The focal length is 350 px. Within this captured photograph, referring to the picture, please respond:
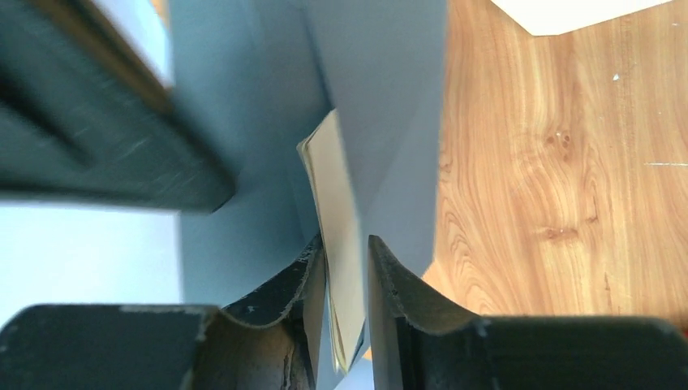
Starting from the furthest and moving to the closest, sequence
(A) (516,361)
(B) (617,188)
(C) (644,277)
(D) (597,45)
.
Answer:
(C) (644,277)
(B) (617,188)
(D) (597,45)
(A) (516,361)

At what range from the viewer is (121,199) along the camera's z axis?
92mm

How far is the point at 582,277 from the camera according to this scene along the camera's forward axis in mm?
322

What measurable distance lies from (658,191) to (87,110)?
331 mm

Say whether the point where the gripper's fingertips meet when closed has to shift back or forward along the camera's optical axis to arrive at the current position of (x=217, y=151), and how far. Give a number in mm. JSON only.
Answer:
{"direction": "back", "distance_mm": 48}

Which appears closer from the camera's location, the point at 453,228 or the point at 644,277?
the point at 644,277

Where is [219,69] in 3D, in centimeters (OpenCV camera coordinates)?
(-3.5, -3.4, 9.3)

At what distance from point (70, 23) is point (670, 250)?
372 millimetres

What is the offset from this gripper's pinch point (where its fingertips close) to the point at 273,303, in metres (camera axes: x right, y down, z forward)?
(-0.016, 0.006, -0.072)

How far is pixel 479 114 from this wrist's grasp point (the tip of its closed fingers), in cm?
19.9

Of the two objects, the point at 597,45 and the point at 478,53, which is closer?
the point at 597,45

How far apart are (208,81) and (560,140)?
0.872ft

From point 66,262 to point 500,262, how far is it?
49.4cm

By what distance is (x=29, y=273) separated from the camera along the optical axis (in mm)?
385

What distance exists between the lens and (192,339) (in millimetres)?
32

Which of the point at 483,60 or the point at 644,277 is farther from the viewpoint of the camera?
the point at 644,277

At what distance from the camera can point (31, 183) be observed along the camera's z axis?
0.088 metres

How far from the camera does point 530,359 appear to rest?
0.032 m

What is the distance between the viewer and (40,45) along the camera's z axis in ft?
0.251

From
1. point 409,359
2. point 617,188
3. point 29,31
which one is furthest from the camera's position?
point 617,188

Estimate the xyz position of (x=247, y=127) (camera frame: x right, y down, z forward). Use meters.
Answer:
(-0.031, -0.021, 0.105)

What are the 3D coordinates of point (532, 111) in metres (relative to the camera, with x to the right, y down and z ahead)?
(0.140, -0.066, 0.267)

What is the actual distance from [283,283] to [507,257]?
0.323m

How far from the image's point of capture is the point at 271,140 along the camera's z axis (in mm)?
111

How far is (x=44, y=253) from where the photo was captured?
1.293 feet

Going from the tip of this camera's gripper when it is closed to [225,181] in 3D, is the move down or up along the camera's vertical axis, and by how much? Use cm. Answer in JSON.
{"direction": "up", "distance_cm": 2.2}

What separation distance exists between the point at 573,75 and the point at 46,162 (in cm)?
28.6
